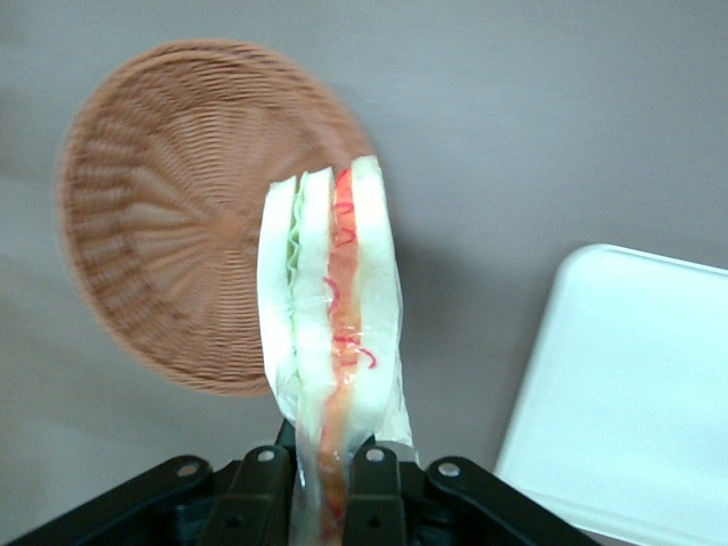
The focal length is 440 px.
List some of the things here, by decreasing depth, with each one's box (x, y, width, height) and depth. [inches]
brown wicker basket: [60, 40, 312, 355]; 15.7 in
white plastic tray: [496, 246, 232, 300]; 15.6 in

